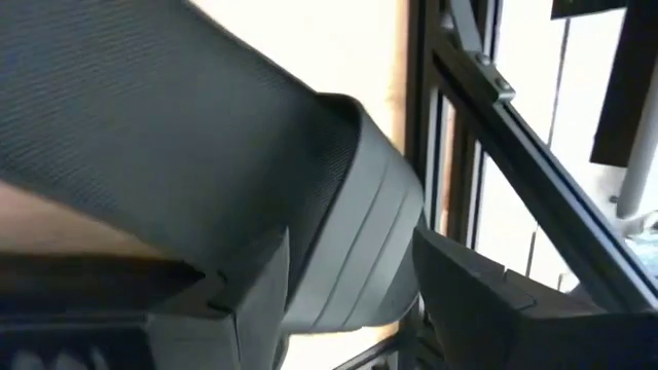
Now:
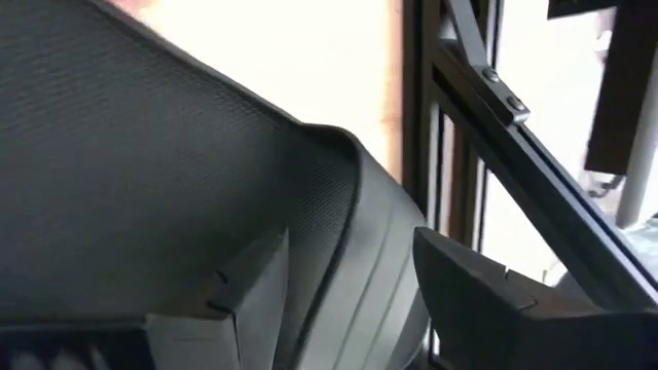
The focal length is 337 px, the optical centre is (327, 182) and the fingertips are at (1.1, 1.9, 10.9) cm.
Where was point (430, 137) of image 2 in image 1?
[429, 115]
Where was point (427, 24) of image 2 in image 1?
[429, 15]
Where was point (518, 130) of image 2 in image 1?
[504, 107]
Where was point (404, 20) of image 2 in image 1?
[410, 12]
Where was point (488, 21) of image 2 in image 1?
[487, 16]
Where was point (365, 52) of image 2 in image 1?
[374, 39]
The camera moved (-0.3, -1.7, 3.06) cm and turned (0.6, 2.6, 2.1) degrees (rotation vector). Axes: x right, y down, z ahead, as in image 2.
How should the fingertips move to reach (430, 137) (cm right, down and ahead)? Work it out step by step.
Match in image 1: (429, 115)
Lens distortion: small
Corrected for the turn = (429, 115) rotated by (-0.6, -2.6, -2.1) degrees = (410, 116)
Parallax in y = 116 - 137 = -21 px
Pixels from centre = 116 - 182 = -66 px
Depth = (focal length * move down - pixels from centre * move ahead) / parallax = (337 * (-1.7) - (-66) * 3.06) / (-21) = (-572.9 - (-201.96)) / (-21) = -370.94 / (-21) = 17.7 cm
Right of the camera = (x - centre x) * depth / focal length = (430 - 327) * 17.7 / 337 = 5.4 cm
Down from the camera = (y - centre y) * depth / focal length = (137 - 182) * 17.7 / 337 = -2.4 cm
From the fingertips = (right, down, depth) - fingertips = (5.4, -2.4, 17.7) - (1.1, 1.9, 10.9) = (4.3, -4.3, 6.8) cm
Between the fingers? no
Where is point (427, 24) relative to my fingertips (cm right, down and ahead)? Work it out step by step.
Match in image 1: (429, 15)
Lens distortion: small
Corrected for the turn = (429, 15) rotated by (-0.6, -2.6, -2.1) degrees = (406, 18)
Parallax in x = 406 - 427 = -21 px
Pixels from centre = 406 - 327 = 79 px
Depth = (focal length * move right - pixels from centre * move ahead) / parallax = (337 * (-0.3) - 79 * 3.06) / (-21) = (-101.1 - 241.74) / (-21) = -342.84 / (-21) = 16.3 cm
Right of the camera = (x - centre x) * depth / focal length = (427 - 327) * 16.3 / 337 = 4.8 cm
Down from the camera = (y - centre y) * depth / focal length = (24 - 182) * 16.3 / 337 = -7.6 cm
From the fingertips = (right, down, depth) - fingertips = (4.8, -7.6, 16.3) - (1.1, 1.9, 10.9) = (3.7, -9.5, 5.4) cm
Between the fingers? no
